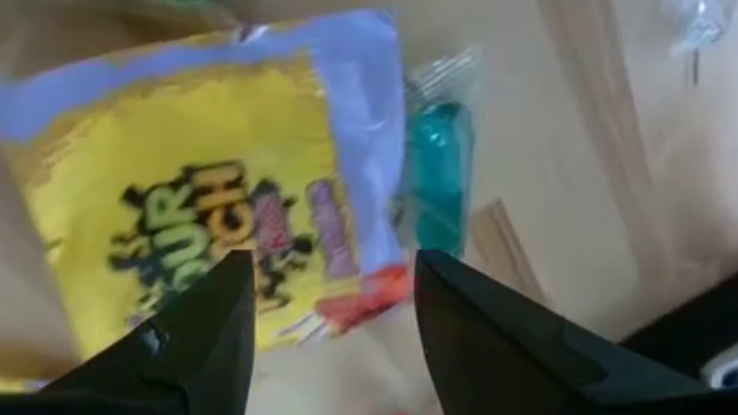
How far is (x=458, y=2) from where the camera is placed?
128mm

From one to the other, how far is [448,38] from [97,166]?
0.08 m

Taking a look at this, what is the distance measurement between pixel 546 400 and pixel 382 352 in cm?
11.9

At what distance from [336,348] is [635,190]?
0.10 m

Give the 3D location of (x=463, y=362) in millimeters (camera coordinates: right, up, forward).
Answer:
(14, -24, 90)

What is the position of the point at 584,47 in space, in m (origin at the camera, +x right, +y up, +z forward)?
(0.053, 0.040, 0.146)

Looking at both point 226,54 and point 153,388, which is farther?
point 226,54

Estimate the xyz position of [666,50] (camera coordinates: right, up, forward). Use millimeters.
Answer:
(77, 41, 155)

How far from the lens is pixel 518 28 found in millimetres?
137

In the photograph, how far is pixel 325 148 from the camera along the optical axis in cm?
11.3

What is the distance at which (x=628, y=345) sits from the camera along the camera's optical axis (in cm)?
22.0

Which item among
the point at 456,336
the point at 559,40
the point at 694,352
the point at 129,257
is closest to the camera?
the point at 456,336

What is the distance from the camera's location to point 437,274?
0.10 m

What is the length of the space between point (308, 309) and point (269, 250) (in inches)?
0.69

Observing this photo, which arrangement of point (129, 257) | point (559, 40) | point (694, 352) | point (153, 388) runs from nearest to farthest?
point (153, 388) → point (129, 257) → point (559, 40) → point (694, 352)

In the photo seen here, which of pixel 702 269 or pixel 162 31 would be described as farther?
pixel 702 269

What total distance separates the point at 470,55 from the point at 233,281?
83 mm

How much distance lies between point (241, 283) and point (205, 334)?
1.9 centimetres

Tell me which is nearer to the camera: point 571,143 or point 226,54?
point 226,54

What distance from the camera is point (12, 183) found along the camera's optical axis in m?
0.11

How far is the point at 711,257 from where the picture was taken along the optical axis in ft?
0.70

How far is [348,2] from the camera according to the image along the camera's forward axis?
119 millimetres

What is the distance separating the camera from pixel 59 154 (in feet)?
0.33
